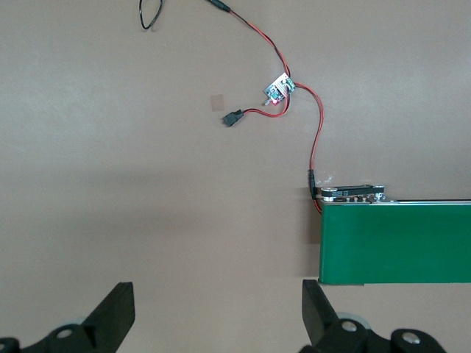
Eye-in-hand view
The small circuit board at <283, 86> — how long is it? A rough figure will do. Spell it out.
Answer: Six centimetres
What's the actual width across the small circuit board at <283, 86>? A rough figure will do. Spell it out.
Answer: Four centimetres
